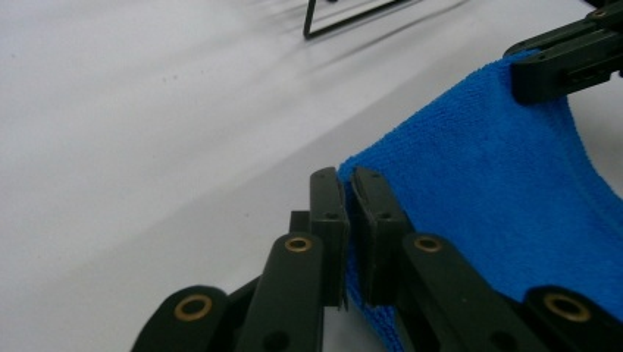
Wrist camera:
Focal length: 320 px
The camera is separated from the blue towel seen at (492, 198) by 16.2 cm.
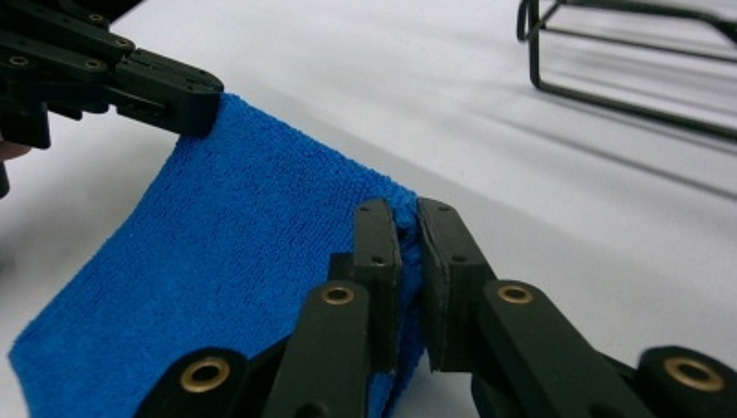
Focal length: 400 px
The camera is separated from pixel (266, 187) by 16.5 cm.
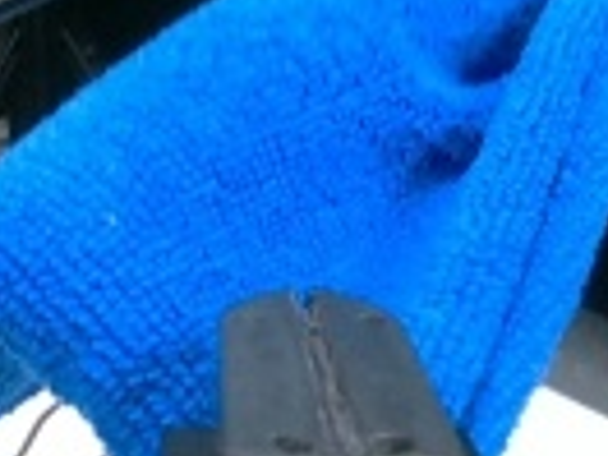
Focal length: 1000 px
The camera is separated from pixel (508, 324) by 13.1 cm.
